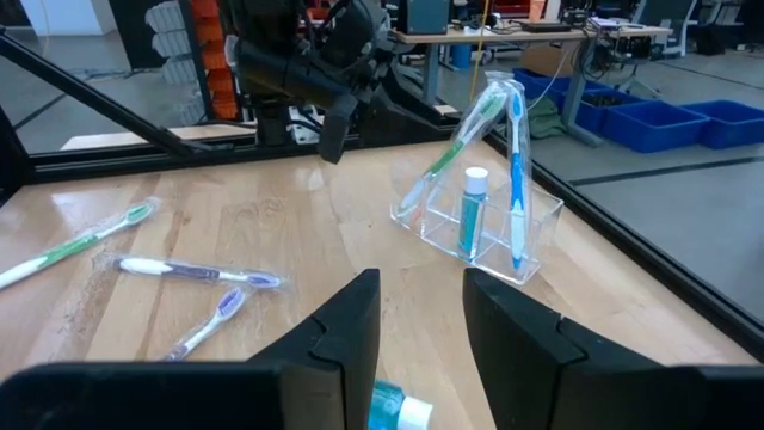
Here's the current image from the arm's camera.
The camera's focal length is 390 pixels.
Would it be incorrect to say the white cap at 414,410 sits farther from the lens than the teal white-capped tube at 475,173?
Yes.
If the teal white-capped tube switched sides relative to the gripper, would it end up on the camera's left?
Yes.
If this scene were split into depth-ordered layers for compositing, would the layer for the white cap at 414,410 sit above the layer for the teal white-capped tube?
Yes.
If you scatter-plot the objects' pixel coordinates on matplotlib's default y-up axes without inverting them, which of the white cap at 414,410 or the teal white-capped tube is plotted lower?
The teal white-capped tube.
